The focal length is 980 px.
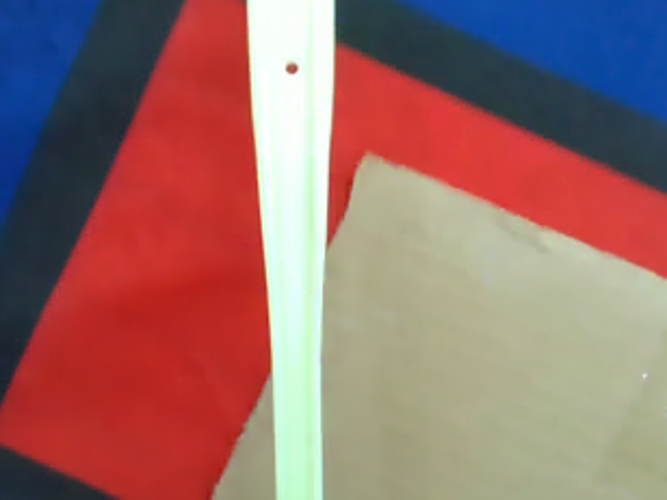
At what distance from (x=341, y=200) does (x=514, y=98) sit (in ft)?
0.202

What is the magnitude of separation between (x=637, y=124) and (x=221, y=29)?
0.131 meters

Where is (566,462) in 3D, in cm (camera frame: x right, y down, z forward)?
(7.1, 6.4, 29.8)

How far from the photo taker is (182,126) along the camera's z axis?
30.1cm

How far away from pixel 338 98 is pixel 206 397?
0.101 m

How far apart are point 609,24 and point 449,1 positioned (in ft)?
0.162

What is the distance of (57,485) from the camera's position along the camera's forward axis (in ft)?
0.983

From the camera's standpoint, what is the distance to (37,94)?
0.299 metres

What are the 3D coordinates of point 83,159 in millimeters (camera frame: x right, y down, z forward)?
(-77, -28, 300)

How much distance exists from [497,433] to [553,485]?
0.075ft

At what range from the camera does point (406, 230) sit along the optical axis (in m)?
0.299

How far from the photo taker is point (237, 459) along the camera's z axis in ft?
0.982

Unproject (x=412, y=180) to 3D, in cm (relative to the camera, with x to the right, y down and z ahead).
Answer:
(2.4, -2.1, 29.9)

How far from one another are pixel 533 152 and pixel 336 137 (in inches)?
2.38

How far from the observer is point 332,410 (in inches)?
11.76

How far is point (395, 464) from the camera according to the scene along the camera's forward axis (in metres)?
0.298

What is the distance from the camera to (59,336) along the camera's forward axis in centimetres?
30.0

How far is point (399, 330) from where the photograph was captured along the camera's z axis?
29.9cm
